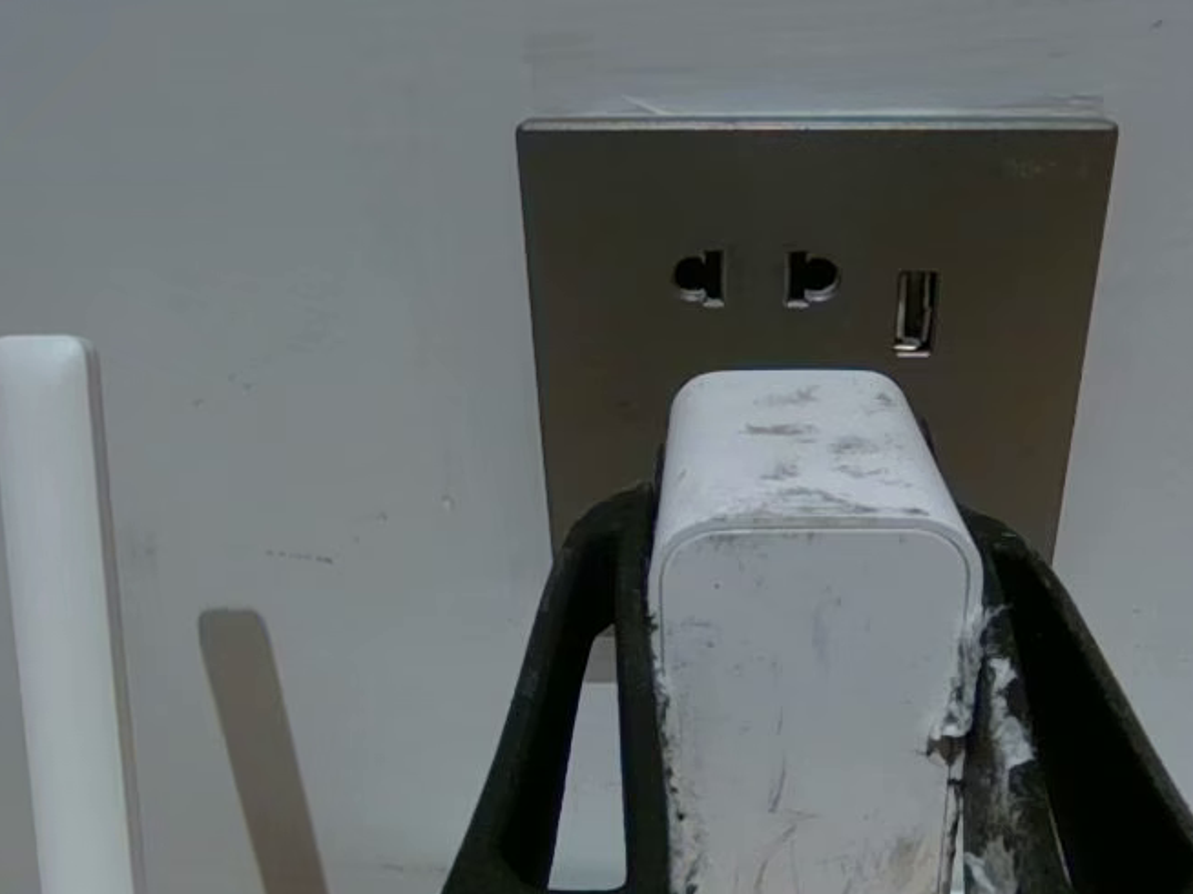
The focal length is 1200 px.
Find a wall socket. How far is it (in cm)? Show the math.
Pixel: (746, 243)
Opposite edges: (534, 321), (1086, 336)
Span in pixels = sqrt((1086 - 534)^2 + (336 - 321)^2) = 552 px
Actual span ≈ 9.4 cm
Depth = focal length * actual span / span in pixels = 1200 * 9.4 / 552 = 20.4 cm
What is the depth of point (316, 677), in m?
0.255
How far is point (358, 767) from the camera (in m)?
0.265
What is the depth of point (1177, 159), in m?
0.197
